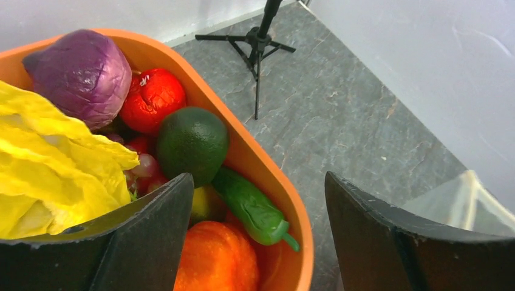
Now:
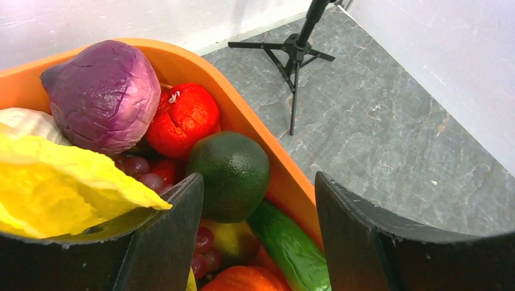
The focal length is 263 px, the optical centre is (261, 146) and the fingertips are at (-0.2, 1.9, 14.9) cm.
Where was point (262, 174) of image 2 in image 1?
[220, 139]
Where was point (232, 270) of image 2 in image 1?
[200, 223]
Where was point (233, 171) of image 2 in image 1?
[196, 136]
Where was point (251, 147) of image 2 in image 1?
[210, 117]
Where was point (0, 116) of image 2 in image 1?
out of view
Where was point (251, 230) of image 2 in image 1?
[215, 191]
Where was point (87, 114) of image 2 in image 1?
[70, 88]
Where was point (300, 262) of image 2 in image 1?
[255, 211]
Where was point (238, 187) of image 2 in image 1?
[201, 149]
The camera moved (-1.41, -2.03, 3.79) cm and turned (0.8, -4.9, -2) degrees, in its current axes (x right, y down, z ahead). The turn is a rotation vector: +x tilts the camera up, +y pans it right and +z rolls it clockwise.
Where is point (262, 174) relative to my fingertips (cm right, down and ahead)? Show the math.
Same point in image 1: (220, 139)
Lens distortion: small
Corrected for the turn = (220, 139) rotated by (-0.8, 4.9, 2) degrees = (243, 142)
Shift in y = 142 − 174 = -32 px
Pixels from centre = 142 − 146 = -4 px
Depth = (focal length × move down − pixels from centre × move ahead) / shift = (263 × (-2.03) − (-4) × 3.79) / (-32) = (-533.89 − (-15.16)) / (-32) = -518.73 / (-32) = 16.2 cm
Right of the camera = (x − centre x) × depth / focal length = (262 − 261) × 16.2 / 263 = 0.1 cm
Down from the camera = (y − centre y) × depth / focal length = (174 − 146) × 16.2 / 263 = 1.7 cm
Offset = (right, down, depth) − fingertips = (0.1, 1.7, 16.2) − (-0.2, 1.9, 14.9) = (0.3, -0.2, 1.3) cm
Would closing now pinch that exact spot? maybe
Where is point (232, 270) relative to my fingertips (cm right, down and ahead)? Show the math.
Same point in image 1: (200, 223)
Lens distortion: small
Corrected for the turn = (200, 223) rotated by (-0.8, 4.9, 2) degrees = (220, 224)
Shift in y = 224 − 270 = -46 px
Pixels from centre = 224 − 146 = 78 px
Depth = (focal length × move down − pixels from centre × move ahead) / shift = (263 × (-2.03) − 78 × 3.79) / (-46) = (-533.89 − 295.62) / (-46) = -829.51 / (-46) = 18.0 cm
Right of the camera = (x − centre x) × depth / focal length = (232 − 261) × 18.0 / 263 = -2.0 cm
Down from the camera = (y − centre y) × depth / focal length = (270 − 146) × 18.0 / 263 = 8.5 cm
Offset = (right, down, depth) − fingertips = (-2.0, 8.5, 18.0) − (-0.2, 1.9, 14.9) = (-1.8, 6.6, 3.1) cm
Would closing now pinch that exact spot? no
